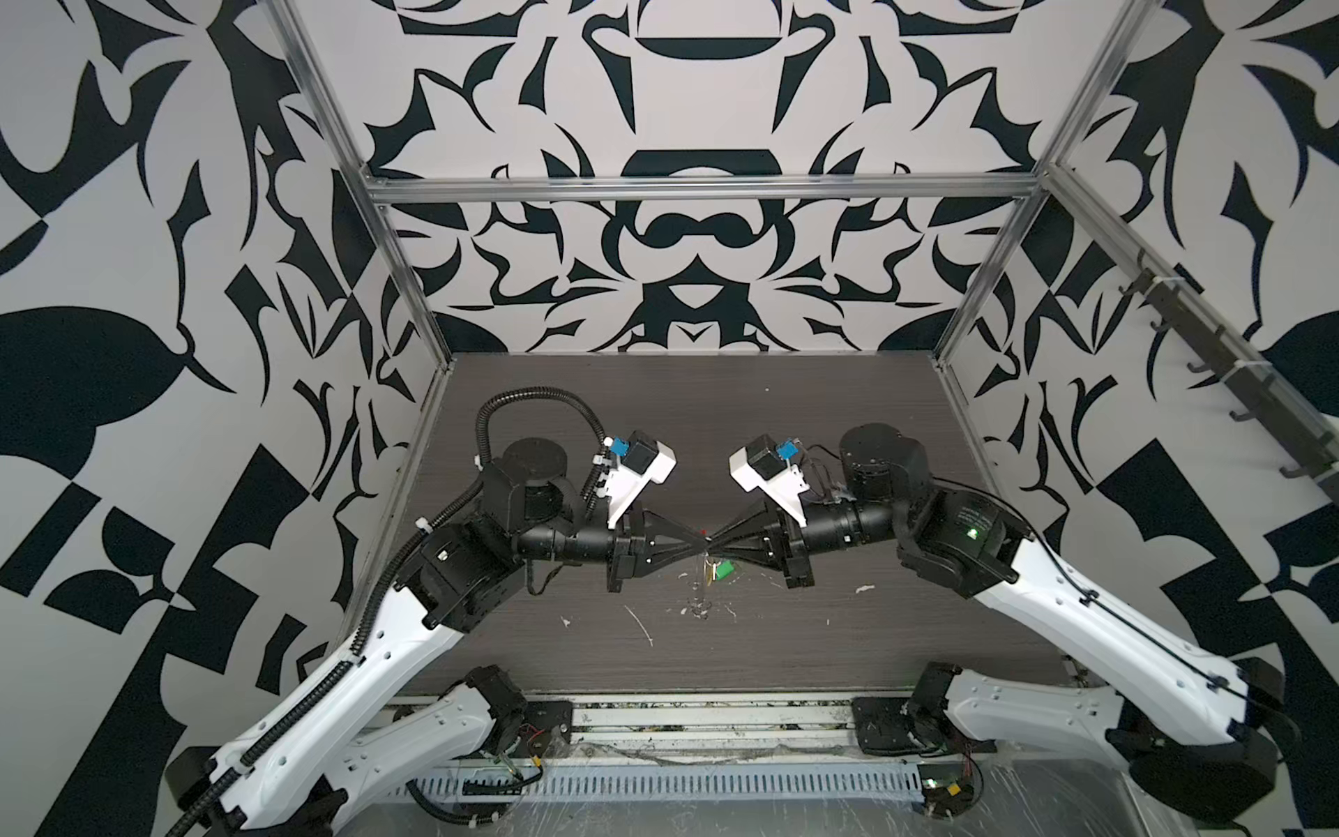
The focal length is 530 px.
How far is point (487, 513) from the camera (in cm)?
47.9
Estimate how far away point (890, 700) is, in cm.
78.0
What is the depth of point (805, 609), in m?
0.868
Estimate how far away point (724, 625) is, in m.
0.858
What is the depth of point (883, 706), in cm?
77.6
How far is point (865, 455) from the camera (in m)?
0.464
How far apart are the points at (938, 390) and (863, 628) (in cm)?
60.6
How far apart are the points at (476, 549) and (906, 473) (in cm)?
37.9
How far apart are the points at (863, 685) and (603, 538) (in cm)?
54.0
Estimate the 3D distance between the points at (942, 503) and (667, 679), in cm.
51.9
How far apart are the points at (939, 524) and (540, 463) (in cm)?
35.8
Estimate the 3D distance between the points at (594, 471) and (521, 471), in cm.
7.1
